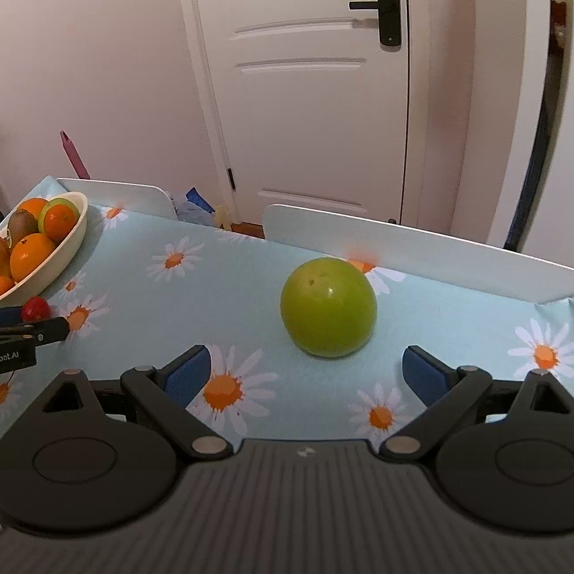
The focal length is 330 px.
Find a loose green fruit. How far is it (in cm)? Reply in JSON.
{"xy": [328, 307], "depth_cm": 15.9}
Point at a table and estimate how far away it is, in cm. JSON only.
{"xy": [233, 282], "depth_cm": 23.7}
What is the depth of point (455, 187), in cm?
102.4
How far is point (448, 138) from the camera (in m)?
0.915
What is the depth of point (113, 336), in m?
0.210
